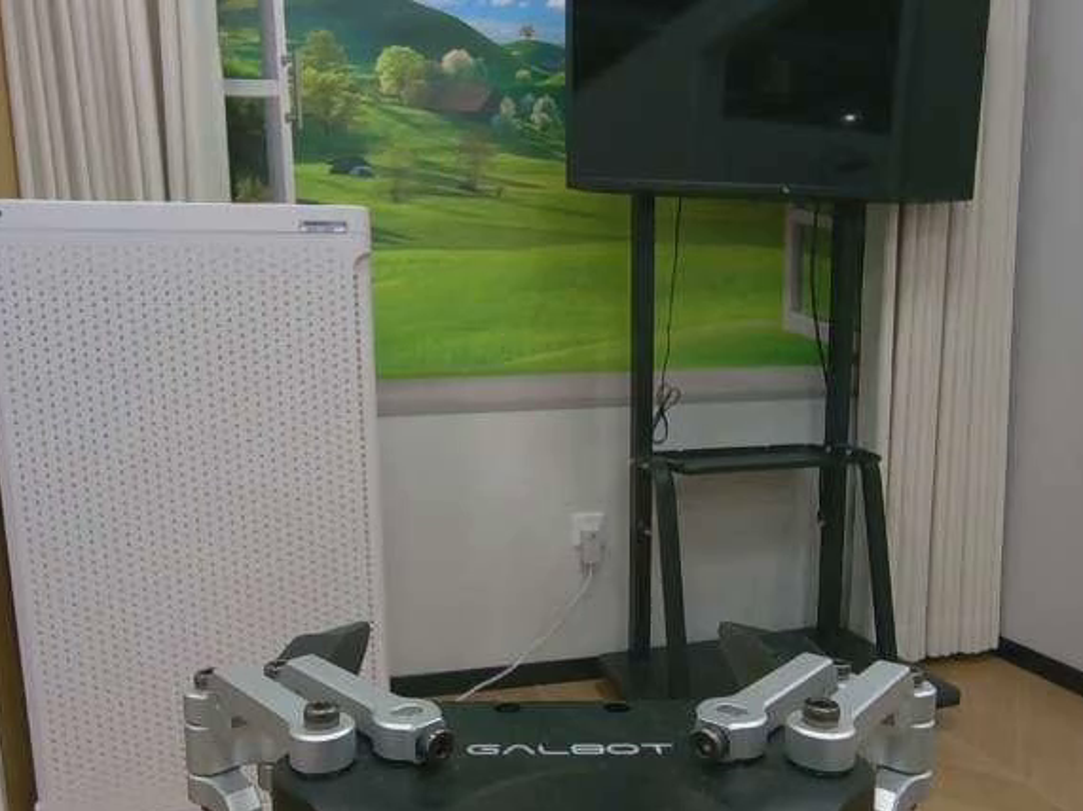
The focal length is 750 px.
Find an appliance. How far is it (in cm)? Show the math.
Location: (184, 514)
Edges: (6, 528), (377, 483)
Size in the image = sqrt((377 - 6)^2 + (528 - 483)^2) = 374 px
True size: about 54.3 cm
Distance = focal length * true size / size in the image = 750 * 54.3 / 374 = 108.9 cm
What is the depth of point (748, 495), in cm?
190.8
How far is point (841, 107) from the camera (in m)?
1.547
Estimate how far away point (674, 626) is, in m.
1.564
